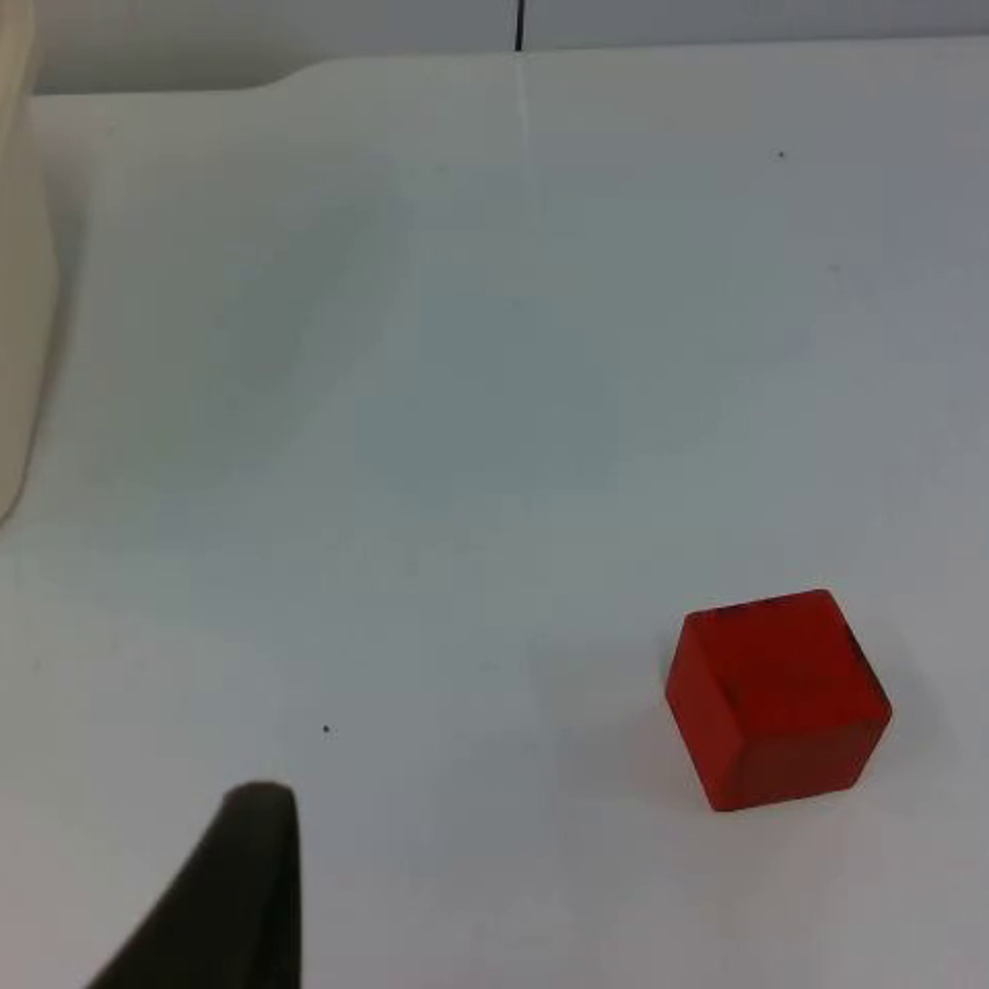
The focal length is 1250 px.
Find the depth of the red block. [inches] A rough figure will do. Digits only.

15

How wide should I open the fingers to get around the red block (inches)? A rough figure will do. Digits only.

3

